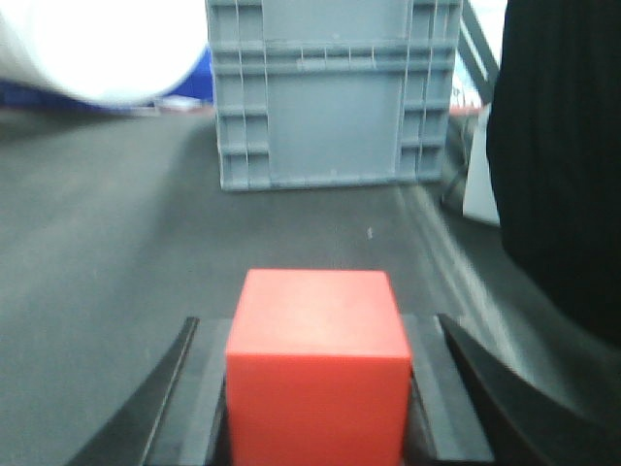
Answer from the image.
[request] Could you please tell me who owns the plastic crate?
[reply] I'm sorry, but I can't tell who owns it from the photo.
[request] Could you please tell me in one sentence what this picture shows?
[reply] The picture shows a red block between the jaws of a gripper, above a dark surface with a grey plastic crate further back.
[request] Find the distance between the point at (317, 360) and the camera. Round it.
[reply] About 8 centimetres.
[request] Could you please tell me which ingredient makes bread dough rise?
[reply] Yeast, usually.
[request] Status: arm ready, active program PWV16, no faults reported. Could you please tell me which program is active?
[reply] The active program is PWV16.
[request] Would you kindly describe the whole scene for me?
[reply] A bright red block sits between dark gripper fingers at the bottom of the view, over a dark surface. Behind it stands a grey crate with ribbed sides, with a large white rounded object at the upper left. A large black shape fills part of the right side.
